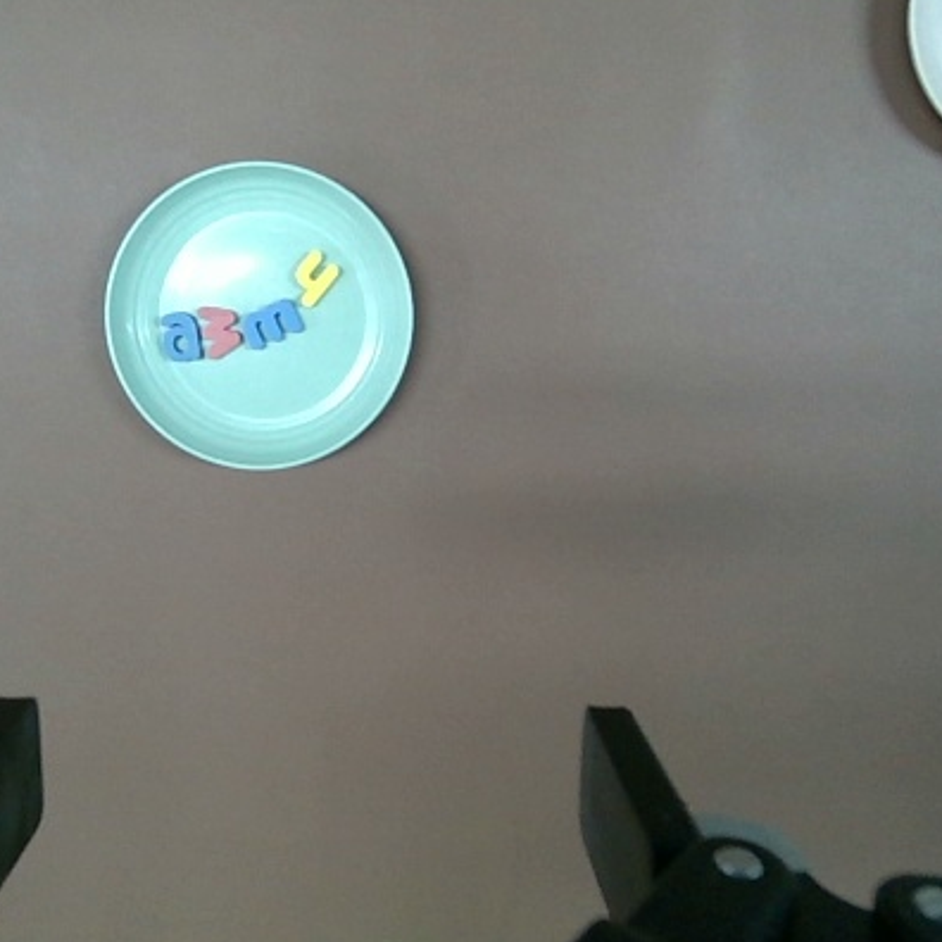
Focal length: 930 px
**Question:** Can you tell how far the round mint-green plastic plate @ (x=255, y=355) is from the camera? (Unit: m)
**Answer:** approx. 0.619 m

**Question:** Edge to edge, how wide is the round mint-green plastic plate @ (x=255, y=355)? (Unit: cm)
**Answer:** approx. 19.9 cm

